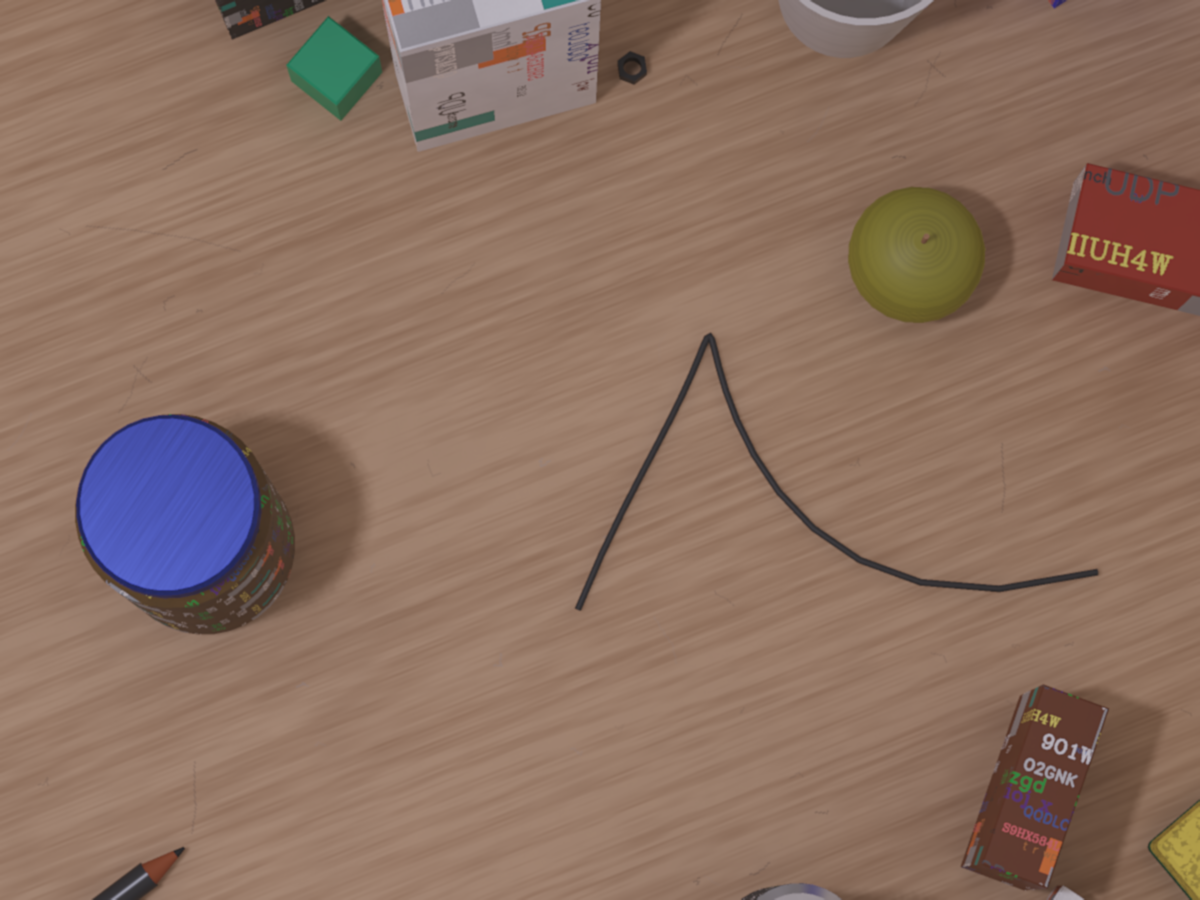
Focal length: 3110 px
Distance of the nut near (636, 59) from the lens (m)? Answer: That's 1.45 metres.
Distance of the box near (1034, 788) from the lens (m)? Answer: That's 1.34 metres.
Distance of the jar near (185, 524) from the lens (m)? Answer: That's 1.27 metres.
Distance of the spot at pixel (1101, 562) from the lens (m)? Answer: That's 1.42 metres.
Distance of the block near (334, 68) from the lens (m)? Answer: That's 1.42 metres.
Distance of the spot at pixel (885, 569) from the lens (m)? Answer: That's 1.42 metres.
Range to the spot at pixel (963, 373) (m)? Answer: 1.44 metres, roughly.
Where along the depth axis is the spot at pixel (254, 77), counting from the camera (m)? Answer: It's 1.45 metres away.
